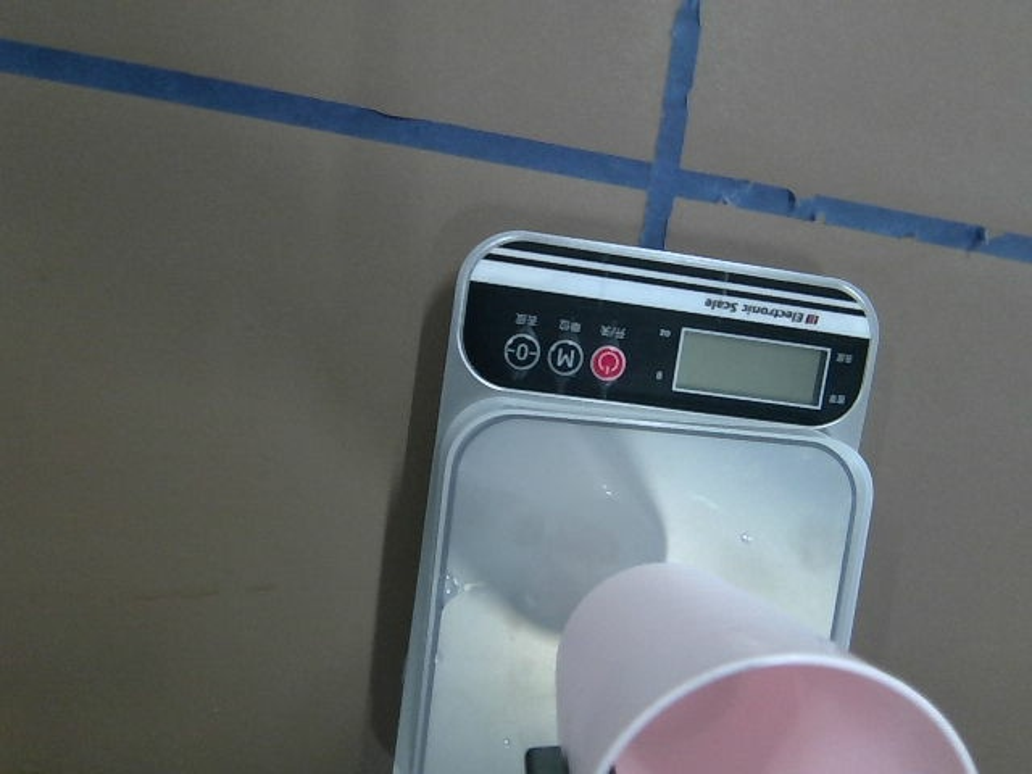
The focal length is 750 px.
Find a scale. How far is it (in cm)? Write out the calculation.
Location: (650, 403)
Endpoints: (429, 498), (861, 555)
Size in pixels = √((861 - 429)² + (555 - 498)²) = 436 px
Real size ≈ 14.7 cm
Depth = focal length × real size / size in pixels = 750 × 14.7 / 436 = 25.3 cm
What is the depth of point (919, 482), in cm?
29.3
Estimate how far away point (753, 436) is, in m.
0.244
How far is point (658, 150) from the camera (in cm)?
26.4
